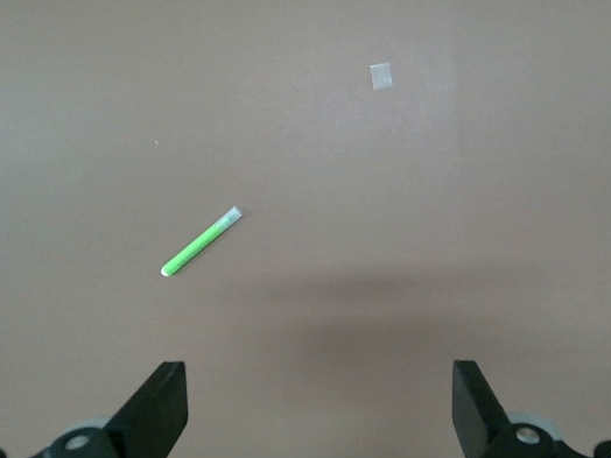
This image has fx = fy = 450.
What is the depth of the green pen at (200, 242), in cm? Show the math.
Actual size ≈ 13.2 cm
Edge pixels: (163, 274), (239, 210)
Size in the image = √((239 - 163)² + (274 - 210)²) = 99 px
Distance from the camera = focal length · actual size / size in the image = 450 · 13.2 / 99 = 60.0 cm
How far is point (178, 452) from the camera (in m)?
0.609
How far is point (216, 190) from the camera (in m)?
0.584
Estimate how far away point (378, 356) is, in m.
0.582
